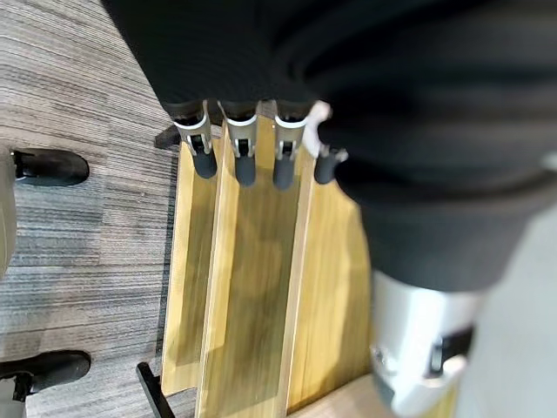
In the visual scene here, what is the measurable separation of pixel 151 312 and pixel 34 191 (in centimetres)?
31.1

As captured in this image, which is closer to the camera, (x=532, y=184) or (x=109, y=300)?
(x=532, y=184)

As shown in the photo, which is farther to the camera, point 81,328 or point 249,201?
point 81,328

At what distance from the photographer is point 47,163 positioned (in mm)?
447

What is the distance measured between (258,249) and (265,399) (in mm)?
235

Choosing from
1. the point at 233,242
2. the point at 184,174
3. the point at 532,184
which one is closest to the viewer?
the point at 532,184

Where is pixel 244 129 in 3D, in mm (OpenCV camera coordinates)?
(-18, -43, 121)

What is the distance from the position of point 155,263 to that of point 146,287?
0.053m

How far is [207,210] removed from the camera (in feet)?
1.711

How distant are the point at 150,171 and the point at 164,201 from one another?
0.067 metres

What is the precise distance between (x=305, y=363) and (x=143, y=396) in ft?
1.723

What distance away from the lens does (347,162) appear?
0.063 m

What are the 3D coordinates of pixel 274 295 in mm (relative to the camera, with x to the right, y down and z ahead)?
(-17, 107, 412)

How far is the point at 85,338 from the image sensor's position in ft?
1.713

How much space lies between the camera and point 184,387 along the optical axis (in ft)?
1.801

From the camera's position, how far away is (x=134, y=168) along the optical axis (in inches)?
21.18

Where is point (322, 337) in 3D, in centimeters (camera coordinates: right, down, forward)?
(3.8, 11.7, 28.3)

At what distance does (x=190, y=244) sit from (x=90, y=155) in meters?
0.243

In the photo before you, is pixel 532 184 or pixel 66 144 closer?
pixel 532 184

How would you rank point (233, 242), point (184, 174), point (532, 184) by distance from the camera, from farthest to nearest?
point (184, 174)
point (233, 242)
point (532, 184)

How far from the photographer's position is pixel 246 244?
0.382 metres

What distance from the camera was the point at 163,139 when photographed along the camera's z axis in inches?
20.92

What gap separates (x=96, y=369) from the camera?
0.537 m
